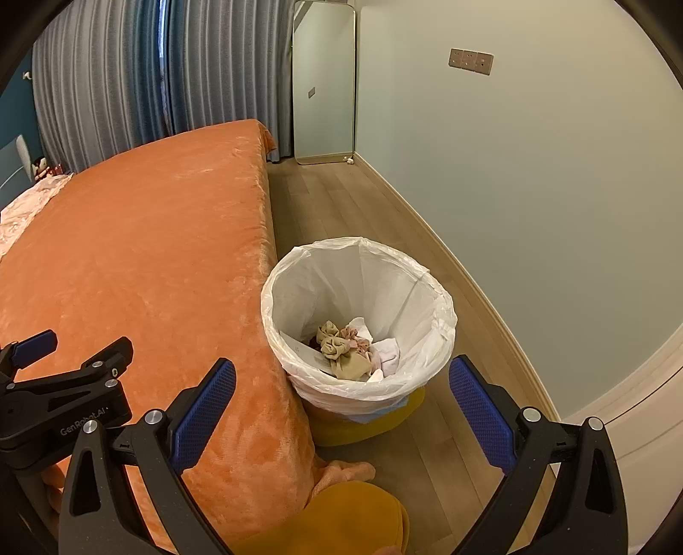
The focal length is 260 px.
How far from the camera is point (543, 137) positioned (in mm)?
539

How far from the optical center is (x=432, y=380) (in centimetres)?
80.7

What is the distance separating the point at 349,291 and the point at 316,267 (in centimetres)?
8.3

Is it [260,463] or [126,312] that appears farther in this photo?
[126,312]

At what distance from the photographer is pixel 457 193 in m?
1.025

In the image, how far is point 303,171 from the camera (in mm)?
1838

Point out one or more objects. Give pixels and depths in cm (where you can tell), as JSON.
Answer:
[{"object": "orange bed", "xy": [140, 238], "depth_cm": 46.3}, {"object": "yellow slipper", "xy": [342, 520]}, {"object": "white bag", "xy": [443, 308], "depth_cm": 32.8}, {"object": "wooden floor strip", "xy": [342, 205], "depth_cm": 151.2}, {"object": "mirror", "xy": [325, 81]}]

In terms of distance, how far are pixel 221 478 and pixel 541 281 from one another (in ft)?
3.111

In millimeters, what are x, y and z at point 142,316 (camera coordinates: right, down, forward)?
(-313, 46, 326)

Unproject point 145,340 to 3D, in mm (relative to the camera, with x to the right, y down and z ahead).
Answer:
(-284, 76, 299)

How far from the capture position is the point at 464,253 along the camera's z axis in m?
1.069

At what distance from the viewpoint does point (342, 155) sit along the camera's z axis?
203.4cm

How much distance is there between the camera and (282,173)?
1.800 m

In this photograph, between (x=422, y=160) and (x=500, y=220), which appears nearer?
(x=500, y=220)

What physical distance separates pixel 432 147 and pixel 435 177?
0.504ft

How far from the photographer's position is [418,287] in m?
0.404

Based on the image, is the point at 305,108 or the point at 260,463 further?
the point at 305,108

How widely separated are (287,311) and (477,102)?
40.03 inches
